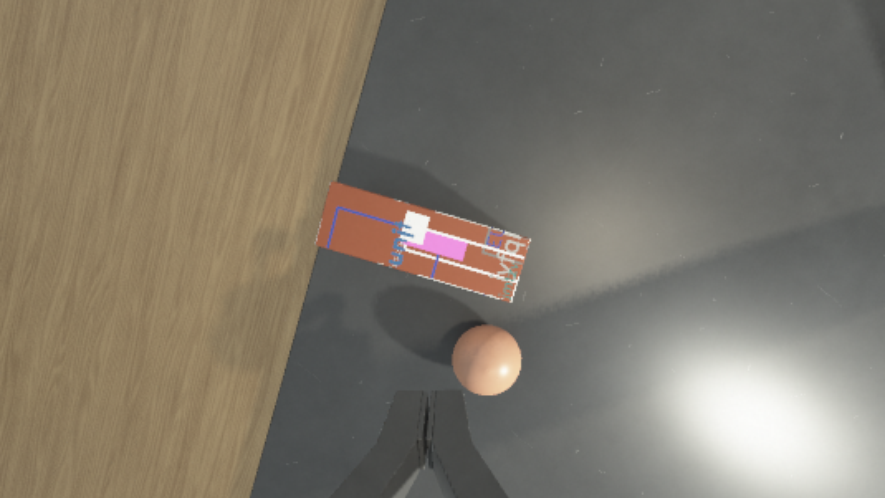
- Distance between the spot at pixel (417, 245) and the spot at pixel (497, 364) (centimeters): 11
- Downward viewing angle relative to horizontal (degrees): 85
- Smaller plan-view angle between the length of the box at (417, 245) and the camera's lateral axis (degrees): 16
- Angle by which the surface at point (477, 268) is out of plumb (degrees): 90
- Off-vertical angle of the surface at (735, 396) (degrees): 90
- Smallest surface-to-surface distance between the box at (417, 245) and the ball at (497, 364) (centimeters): 3
